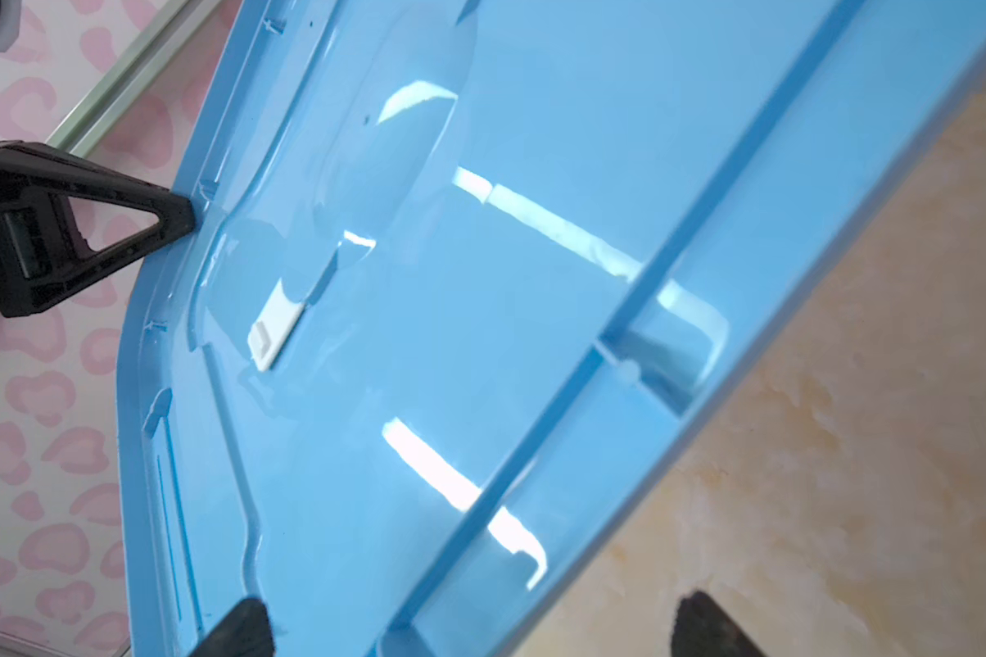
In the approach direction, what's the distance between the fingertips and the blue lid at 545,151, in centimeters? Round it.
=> 5 centimeters
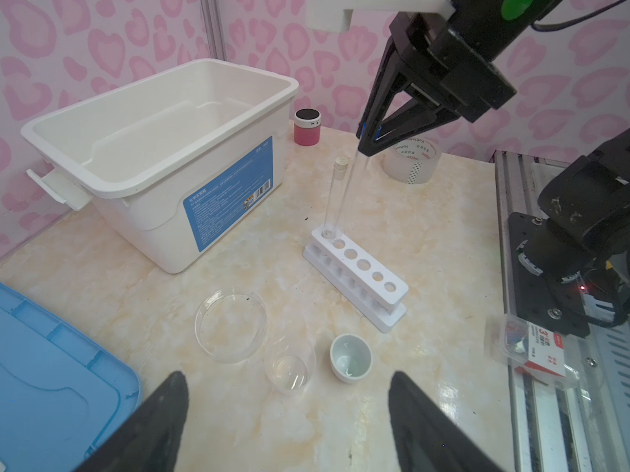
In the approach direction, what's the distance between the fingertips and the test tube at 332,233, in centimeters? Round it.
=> 26 centimeters
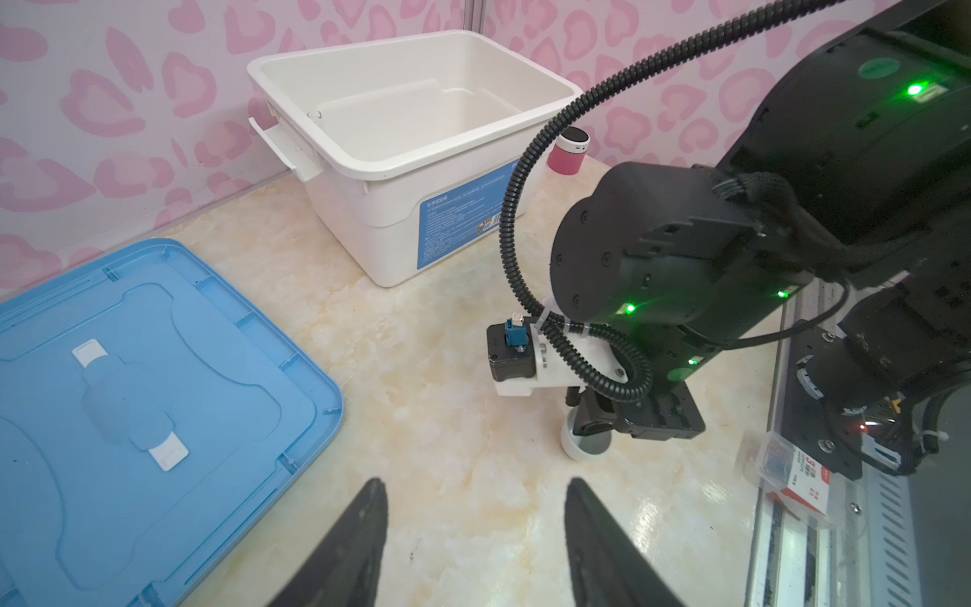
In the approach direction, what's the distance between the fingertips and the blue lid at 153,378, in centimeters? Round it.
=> 20 centimeters
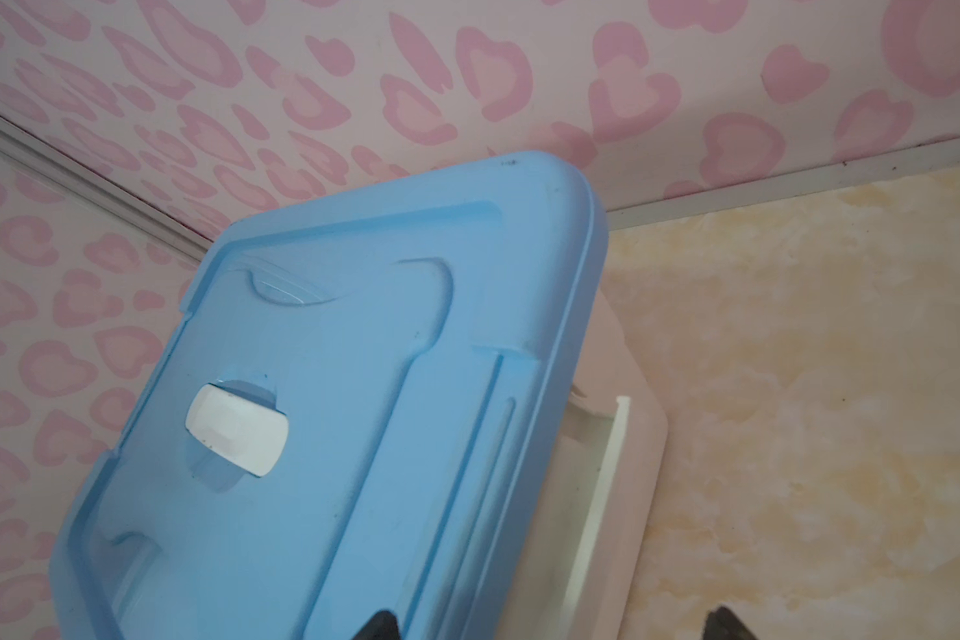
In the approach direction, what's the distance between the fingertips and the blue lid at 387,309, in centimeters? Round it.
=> 10 centimeters
